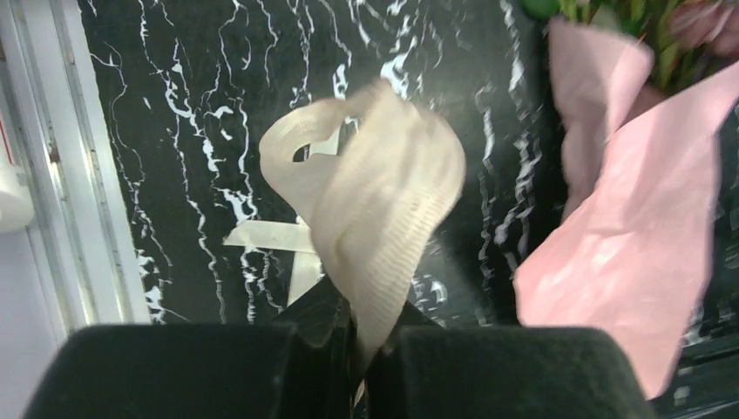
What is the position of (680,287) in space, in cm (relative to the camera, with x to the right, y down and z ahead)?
(30.5, 7.1, 35.7)

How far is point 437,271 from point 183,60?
12.41 inches

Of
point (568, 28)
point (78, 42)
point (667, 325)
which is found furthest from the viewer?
point (667, 325)

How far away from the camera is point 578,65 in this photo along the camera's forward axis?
1.131ft

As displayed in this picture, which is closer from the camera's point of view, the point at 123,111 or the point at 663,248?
the point at 123,111

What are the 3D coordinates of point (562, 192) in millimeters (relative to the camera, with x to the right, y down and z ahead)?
(223, -23, 418)

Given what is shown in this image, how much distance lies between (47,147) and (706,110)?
56.6cm

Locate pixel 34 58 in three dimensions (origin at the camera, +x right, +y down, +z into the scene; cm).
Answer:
(-26.9, -12.7, 30.5)

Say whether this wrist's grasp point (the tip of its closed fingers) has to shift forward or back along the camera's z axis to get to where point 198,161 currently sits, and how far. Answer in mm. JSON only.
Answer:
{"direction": "forward", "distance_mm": 190}

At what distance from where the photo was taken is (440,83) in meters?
0.375

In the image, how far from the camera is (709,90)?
0.325 metres

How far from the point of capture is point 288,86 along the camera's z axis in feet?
1.139

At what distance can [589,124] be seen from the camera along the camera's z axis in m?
0.341

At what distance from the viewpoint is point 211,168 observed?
342 mm

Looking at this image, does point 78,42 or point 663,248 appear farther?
point 663,248

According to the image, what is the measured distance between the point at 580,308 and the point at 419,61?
0.284 m

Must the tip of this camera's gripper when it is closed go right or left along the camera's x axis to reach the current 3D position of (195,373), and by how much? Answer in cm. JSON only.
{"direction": "left", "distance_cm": 1.7}

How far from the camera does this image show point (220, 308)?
35.9cm

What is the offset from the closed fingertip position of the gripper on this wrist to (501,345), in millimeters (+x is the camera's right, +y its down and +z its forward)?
(18, -3, -106)

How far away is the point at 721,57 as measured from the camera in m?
0.338

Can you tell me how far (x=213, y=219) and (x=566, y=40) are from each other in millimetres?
369

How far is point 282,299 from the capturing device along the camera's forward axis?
9.3 centimetres

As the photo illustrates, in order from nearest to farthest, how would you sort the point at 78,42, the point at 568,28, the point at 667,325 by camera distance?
the point at 78,42 → the point at 568,28 → the point at 667,325

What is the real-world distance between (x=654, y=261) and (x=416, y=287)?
1.188 ft

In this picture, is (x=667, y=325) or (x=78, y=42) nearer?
(x=78, y=42)

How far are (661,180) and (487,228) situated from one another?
16.0 cm

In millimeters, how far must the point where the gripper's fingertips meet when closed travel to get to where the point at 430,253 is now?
259
